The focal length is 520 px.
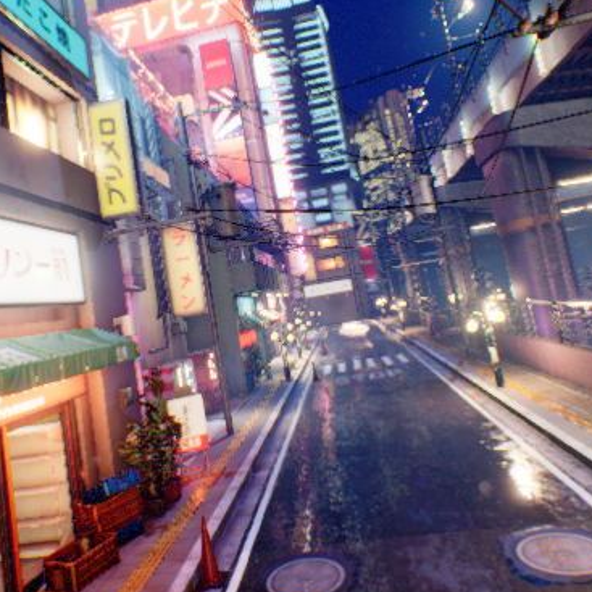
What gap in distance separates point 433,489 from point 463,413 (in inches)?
202

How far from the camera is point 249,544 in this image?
27.9 ft

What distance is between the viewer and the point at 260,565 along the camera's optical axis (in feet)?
25.5

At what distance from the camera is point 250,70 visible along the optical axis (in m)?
44.6

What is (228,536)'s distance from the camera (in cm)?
885

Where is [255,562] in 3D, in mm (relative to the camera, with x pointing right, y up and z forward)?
(-636, -3800, 7893)

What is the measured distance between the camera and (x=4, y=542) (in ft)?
23.4

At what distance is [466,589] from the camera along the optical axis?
21.5ft

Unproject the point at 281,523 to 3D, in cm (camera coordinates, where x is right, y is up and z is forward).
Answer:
(-30, -375, 910)

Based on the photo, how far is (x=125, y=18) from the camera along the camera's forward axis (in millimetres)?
44523

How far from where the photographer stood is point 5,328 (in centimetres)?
726

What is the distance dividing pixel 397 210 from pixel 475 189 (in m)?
13.1

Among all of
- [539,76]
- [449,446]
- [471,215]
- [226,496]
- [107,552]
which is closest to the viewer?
[107,552]

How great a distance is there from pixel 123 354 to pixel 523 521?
259 inches

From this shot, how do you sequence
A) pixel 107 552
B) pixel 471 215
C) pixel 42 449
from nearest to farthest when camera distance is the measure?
pixel 107 552
pixel 42 449
pixel 471 215

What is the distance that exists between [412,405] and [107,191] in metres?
10.8

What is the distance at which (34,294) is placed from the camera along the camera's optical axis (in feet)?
25.6

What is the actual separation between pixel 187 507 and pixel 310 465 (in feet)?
10.3

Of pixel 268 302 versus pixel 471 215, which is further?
pixel 471 215

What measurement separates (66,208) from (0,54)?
274 cm

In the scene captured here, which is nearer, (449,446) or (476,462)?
(476,462)

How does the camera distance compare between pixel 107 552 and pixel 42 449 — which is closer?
pixel 107 552

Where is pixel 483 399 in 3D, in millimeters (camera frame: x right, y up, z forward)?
(5205, -2809, 15552)
